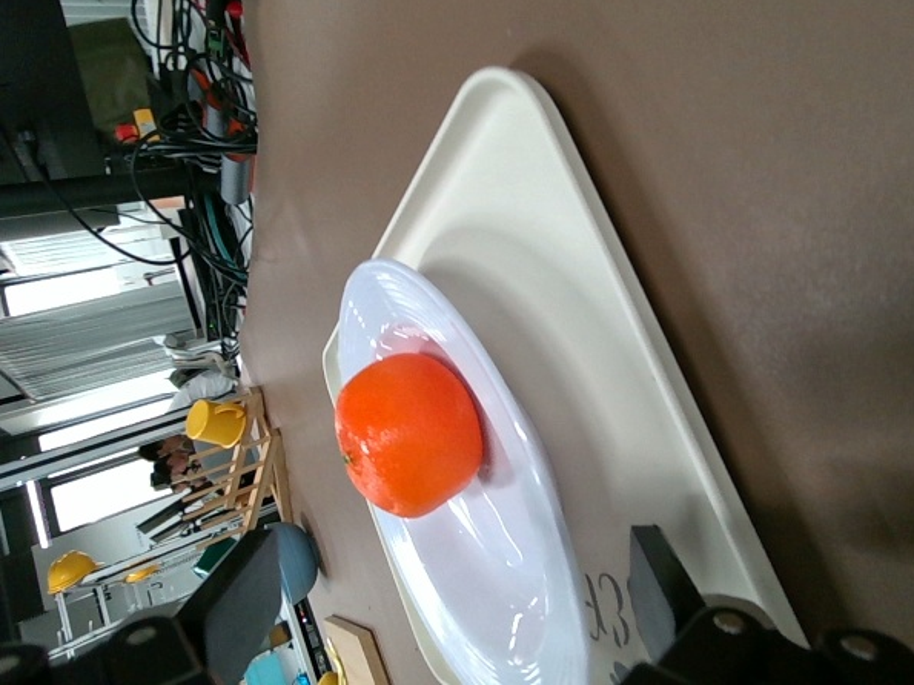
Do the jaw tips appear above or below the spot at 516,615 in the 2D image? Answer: Above.
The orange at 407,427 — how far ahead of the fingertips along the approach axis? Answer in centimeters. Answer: 8.8 cm.
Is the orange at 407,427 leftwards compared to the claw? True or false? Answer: True.
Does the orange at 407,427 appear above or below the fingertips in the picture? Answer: Above.
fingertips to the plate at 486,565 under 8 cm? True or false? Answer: False.
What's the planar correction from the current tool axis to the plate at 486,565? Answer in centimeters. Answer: Right by 0.7 cm, down by 8.6 cm.
